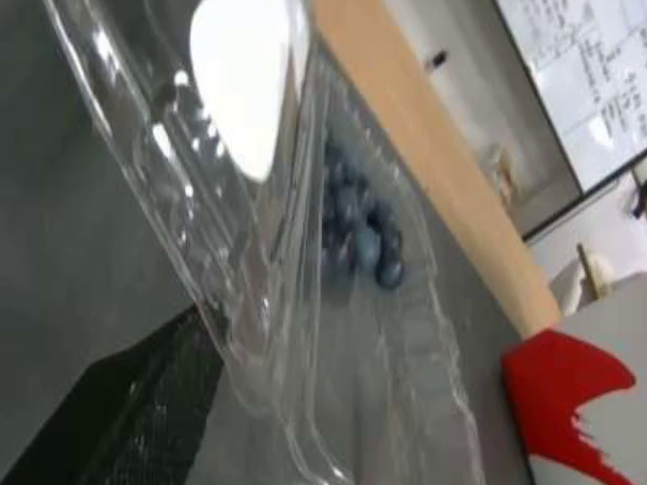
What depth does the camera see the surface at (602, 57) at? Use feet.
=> roughly 8.2 feet
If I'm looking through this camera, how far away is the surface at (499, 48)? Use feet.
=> roughly 9.5 feet
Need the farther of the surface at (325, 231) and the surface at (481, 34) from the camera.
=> the surface at (481, 34)
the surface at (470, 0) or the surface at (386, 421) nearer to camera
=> the surface at (386, 421)
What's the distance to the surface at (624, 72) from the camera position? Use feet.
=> roughly 8.3 feet
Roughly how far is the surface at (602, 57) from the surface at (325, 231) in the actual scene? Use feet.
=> roughly 9.0 feet
